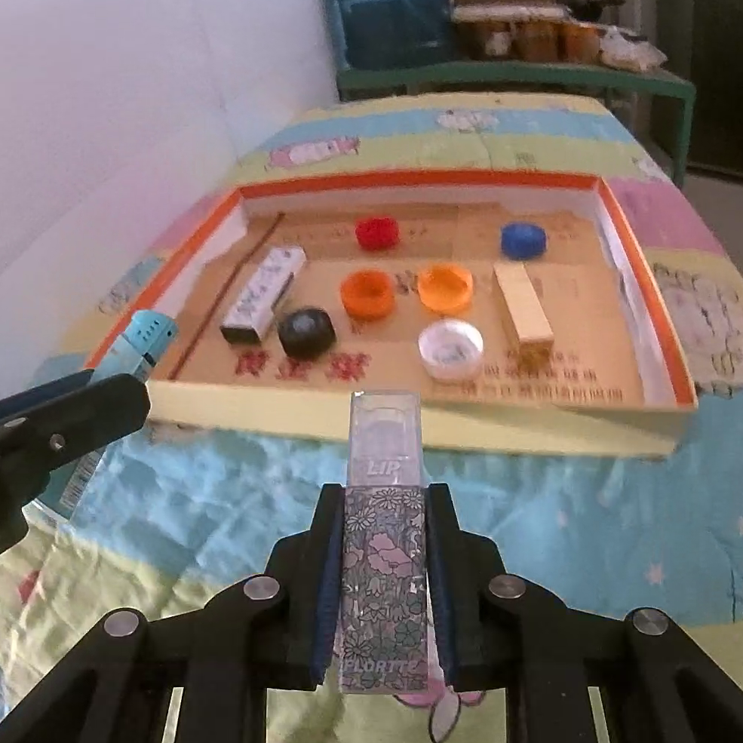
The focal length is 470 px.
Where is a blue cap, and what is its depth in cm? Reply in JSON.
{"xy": [523, 239], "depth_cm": 27.6}
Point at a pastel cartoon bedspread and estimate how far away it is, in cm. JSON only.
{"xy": [660, 525], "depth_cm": 15.5}
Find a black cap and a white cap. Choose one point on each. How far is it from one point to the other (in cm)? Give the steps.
Black cap: at (306, 331), depth ≈ 24.1 cm
White cap: at (452, 351), depth ≈ 22.4 cm
Gap in the image plane ≈ 7.5 cm
Depth gap = 24.1 − 22.4 = 1.7 cm
Distance = √(gap in the image plane² + depth gap²) = √(7.5² + 1.7²) = 7.7 cm
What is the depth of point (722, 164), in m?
1.50
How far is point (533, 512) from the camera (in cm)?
16.9
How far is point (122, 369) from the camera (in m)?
0.14
